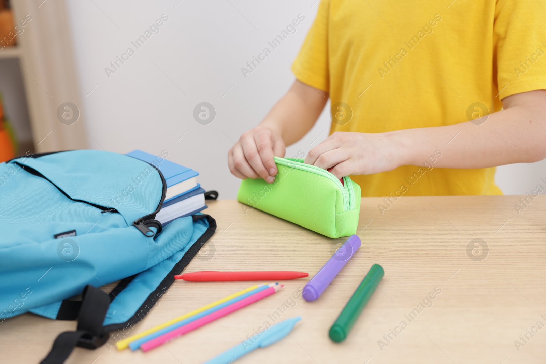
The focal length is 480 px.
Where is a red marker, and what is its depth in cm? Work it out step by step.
Position in the image: (241, 276)
Edges: (174, 276), (308, 275)
Apparent span = √((308 − 174)² + (276 − 275)²) = 134 px
True span ≈ 14.0 cm
Depth = focal length × true span ÷ apparent span = 480 × 14.0 ÷ 134 = 50.1 cm
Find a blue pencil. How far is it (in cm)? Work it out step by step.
Position in the image: (195, 317)
Edges: (129, 346), (277, 283)
Apparent span = √((277 − 129)² + (346 − 283)²) = 161 px
True span ≈ 14.2 cm
Depth = focal length × true span ÷ apparent span = 480 × 14.2 ÷ 161 = 42.3 cm
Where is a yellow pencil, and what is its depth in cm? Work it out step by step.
Position in the image: (180, 318)
Edges: (116, 345), (262, 284)
Apparent span = √((262 − 116)² + (345 − 284)²) = 158 px
True span ≈ 13.8 cm
Depth = focal length × true span ÷ apparent span = 480 × 13.8 ÷ 158 = 41.9 cm
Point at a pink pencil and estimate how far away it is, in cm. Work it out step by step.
Position in the image: (208, 318)
Edges: (141, 349), (283, 284)
Apparent span = √((283 − 141)² + (349 − 284)²) = 156 px
True span ≈ 14.1 cm
Depth = focal length × true span ÷ apparent span = 480 × 14.1 ÷ 156 = 43.4 cm
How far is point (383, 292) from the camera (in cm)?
47.5
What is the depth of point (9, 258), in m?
0.42
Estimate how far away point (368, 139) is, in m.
0.64
